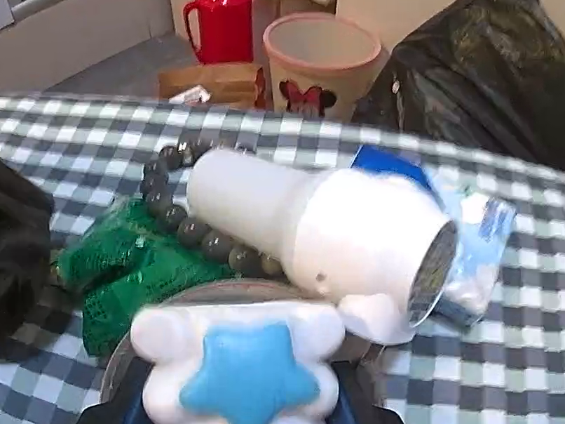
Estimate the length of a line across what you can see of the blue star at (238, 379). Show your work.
True size ≈ 2.8 cm
Opposite edges: (191, 412), (291, 344)
Size in pixels = sqrt((291 - 191)^2 + (412 - 344)^2) = 121 px
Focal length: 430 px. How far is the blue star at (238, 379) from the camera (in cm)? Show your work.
Distance = focal length * true size / size in pixels = 430 * 2.8 / 121 = 10.0 cm
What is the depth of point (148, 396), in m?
0.098
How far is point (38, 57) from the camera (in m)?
1.042
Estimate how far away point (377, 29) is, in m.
0.781
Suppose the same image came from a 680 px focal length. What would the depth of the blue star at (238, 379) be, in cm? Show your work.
Distance = focal length * true size / size in pixels = 680 * 2.8 / 121 = 15.7 cm
